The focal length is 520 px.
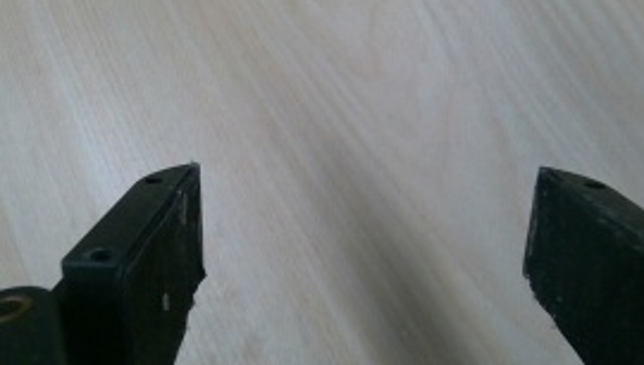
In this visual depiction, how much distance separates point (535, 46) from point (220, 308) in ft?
0.41

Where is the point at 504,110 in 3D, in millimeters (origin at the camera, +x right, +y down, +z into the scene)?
(55, -22, 156)

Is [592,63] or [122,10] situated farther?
[122,10]

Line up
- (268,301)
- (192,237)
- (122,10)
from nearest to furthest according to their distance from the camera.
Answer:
(192,237), (268,301), (122,10)

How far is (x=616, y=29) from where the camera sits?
0.16 m

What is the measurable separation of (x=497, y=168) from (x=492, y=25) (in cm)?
4.6

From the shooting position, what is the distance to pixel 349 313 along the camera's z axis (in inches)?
5.98

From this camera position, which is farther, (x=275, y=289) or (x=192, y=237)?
(x=275, y=289)

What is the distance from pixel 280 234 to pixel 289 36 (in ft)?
0.21

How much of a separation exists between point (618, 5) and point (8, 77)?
203mm

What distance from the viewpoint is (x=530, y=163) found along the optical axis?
153 mm

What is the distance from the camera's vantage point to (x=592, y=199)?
8.2cm

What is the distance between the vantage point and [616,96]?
153mm

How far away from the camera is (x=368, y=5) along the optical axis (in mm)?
167

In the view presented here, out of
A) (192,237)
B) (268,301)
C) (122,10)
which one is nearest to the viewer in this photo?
(192,237)

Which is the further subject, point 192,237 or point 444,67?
point 444,67

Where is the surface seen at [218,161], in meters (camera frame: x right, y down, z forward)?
(-0.033, -0.007, 0.164)

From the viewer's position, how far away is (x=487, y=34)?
0.527 feet

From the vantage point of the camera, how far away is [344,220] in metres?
0.16

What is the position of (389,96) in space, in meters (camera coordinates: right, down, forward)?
(0.021, -0.027, 0.161)

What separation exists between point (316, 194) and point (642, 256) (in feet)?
0.33

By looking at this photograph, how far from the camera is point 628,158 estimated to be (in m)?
0.15

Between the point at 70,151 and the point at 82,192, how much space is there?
0.049 ft
